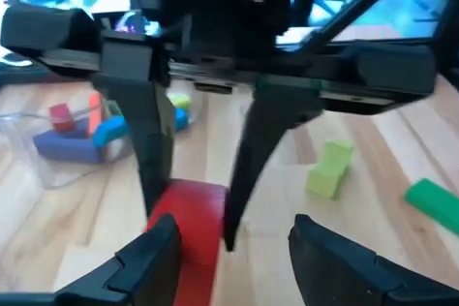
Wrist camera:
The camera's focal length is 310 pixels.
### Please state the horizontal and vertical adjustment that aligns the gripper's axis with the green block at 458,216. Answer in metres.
right 0.223 and down 0.076

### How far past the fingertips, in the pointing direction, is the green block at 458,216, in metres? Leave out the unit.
0.161

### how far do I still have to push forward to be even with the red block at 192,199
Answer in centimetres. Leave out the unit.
2.6

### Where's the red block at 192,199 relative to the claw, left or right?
left

